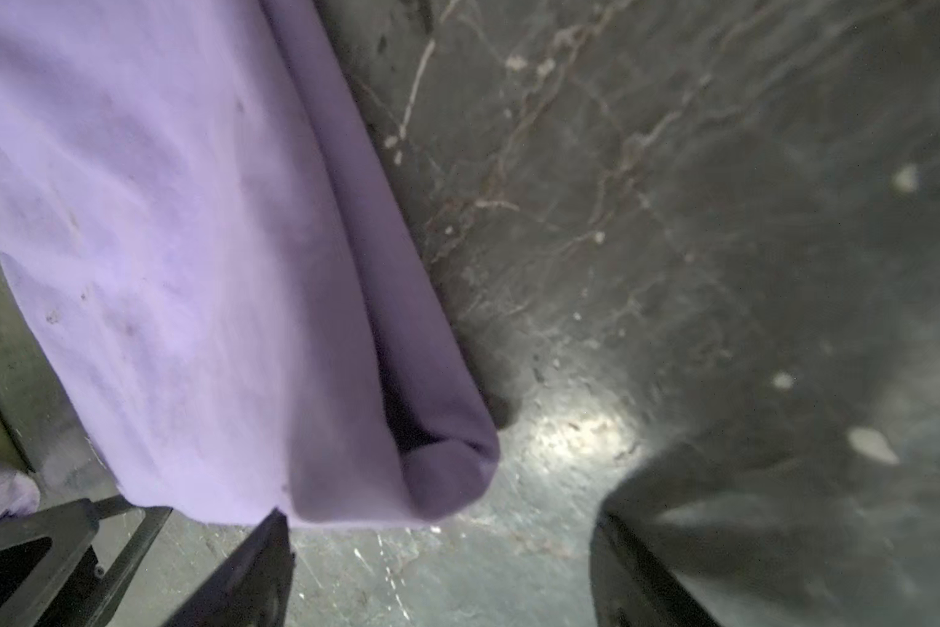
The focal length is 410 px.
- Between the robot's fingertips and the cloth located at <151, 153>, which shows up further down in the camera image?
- The robot's fingertips are further down in the camera image.
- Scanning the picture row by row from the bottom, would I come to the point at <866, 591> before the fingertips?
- Yes.
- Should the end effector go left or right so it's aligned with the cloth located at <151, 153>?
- Confirmed: left.
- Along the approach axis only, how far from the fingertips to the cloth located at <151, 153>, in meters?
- 0.052 m along the approach axis.
